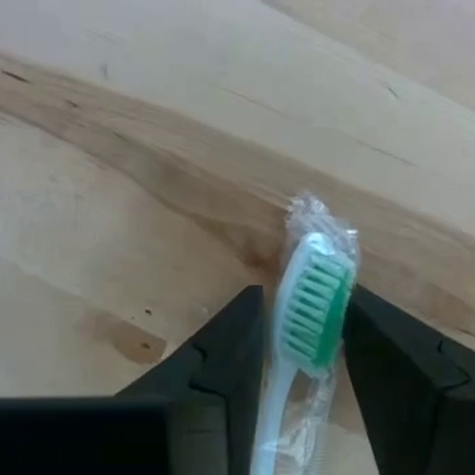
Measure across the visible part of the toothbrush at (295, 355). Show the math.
Actual span: about 1.5 cm
Edge pixels: (272, 350), (332, 363)
Apparent span = sqrt((332 - 272)^2 + (363 - 350)^2) = 61 px
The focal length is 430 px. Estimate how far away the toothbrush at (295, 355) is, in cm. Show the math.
Distance from the camera = focal length * actual span / apparent span = 430 * 1.5 / 61 = 10.6 cm
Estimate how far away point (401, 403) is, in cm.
7.6
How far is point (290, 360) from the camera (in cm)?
10.2
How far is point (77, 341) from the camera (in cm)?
11.2
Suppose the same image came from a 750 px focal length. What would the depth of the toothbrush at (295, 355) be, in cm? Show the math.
Distance from the camera = focal length * actual span / apparent span = 750 * 1.5 / 61 = 18.4 cm
